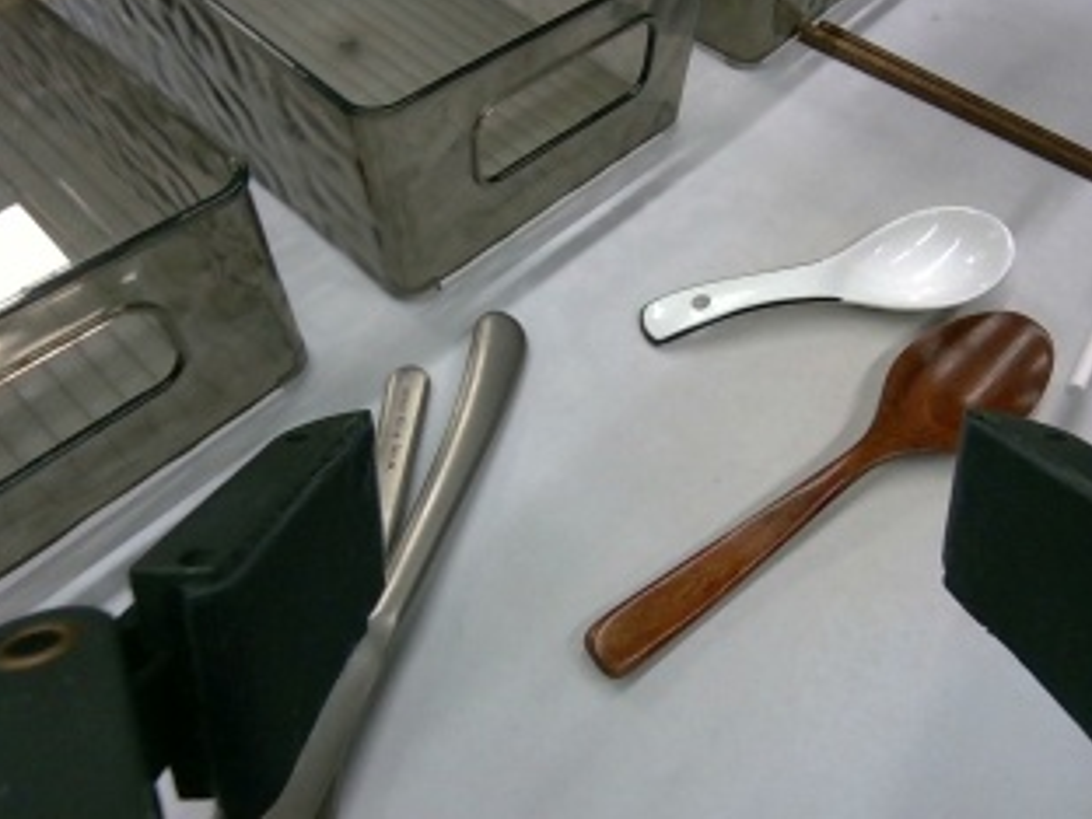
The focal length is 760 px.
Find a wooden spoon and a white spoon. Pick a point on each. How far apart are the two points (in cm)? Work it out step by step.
Wooden spoon: pixel (978, 365), depth ≈ 24.0 cm
White spoon: pixel (932, 260), depth ≈ 27.0 cm
Offset in the image plane ≈ 3.9 cm
Depth offset = 27.0 − 24.0 = 3.0 cm
Straight-line distance = √(offset in the image plane² + depth offset²) = √(3.9² + 3.0²) = 4.9 cm
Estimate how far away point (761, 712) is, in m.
0.197
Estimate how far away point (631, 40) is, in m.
0.261
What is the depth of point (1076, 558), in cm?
7.7
